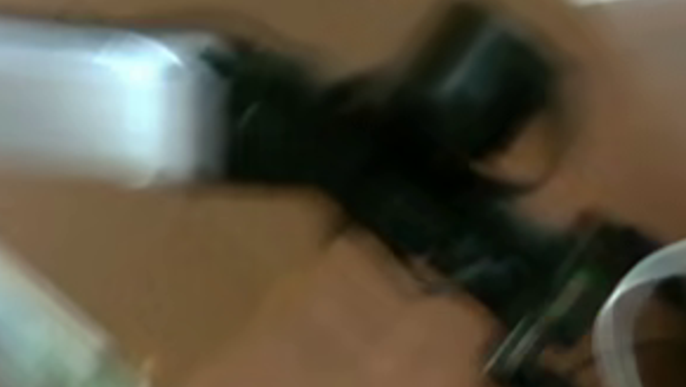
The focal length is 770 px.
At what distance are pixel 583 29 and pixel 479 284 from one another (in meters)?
0.731

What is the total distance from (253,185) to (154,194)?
0.683 meters

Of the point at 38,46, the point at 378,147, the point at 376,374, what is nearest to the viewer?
the point at 38,46

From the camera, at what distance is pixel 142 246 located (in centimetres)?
100.2

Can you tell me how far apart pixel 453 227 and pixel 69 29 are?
18.4 cm

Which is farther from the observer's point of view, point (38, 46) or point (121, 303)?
point (121, 303)

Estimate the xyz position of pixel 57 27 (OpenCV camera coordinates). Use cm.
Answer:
(-11.6, -6.8, 34.3)

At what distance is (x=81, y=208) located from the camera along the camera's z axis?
38.52 inches

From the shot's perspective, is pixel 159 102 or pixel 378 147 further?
pixel 378 147

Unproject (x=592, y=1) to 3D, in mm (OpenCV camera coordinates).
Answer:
(352, -271, 1056)

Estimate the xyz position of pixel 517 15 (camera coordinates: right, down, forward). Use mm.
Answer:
(249, -253, 1081)

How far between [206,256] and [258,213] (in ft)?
0.280

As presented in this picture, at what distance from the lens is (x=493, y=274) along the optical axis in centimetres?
35.4

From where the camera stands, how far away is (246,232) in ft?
3.381

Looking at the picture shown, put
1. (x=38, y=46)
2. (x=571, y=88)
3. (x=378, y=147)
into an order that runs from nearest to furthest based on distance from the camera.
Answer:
1. (x=38, y=46)
2. (x=378, y=147)
3. (x=571, y=88)

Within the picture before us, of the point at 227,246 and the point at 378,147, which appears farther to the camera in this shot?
the point at 227,246

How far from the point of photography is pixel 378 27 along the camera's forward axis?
1040mm

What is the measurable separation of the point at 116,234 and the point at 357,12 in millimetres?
414

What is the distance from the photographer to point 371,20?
1036 millimetres

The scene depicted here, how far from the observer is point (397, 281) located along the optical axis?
0.809 m

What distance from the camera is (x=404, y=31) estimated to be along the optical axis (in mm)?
1047

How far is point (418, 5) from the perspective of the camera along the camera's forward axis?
3.438 feet

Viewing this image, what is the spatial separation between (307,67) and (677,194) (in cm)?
34.0
